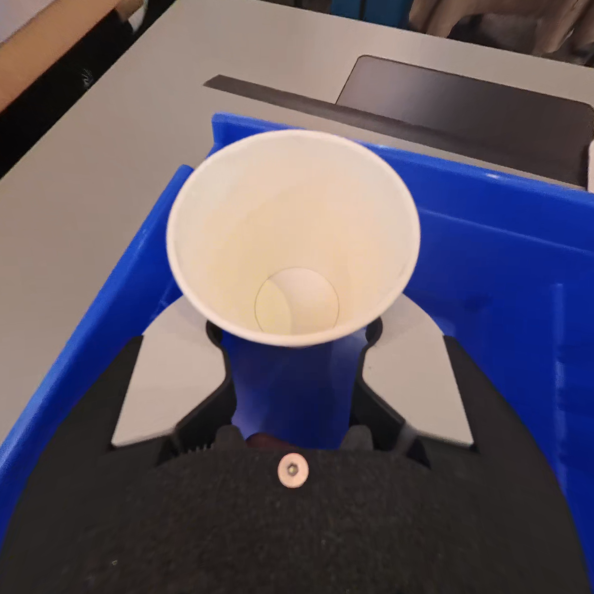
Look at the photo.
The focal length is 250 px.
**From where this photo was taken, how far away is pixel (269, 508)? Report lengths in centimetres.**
4.4 centimeters

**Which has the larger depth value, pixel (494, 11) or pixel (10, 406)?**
Pixel (494, 11)

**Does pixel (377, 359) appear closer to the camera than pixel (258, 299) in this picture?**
Yes

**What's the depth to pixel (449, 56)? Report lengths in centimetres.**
29.4 centimeters

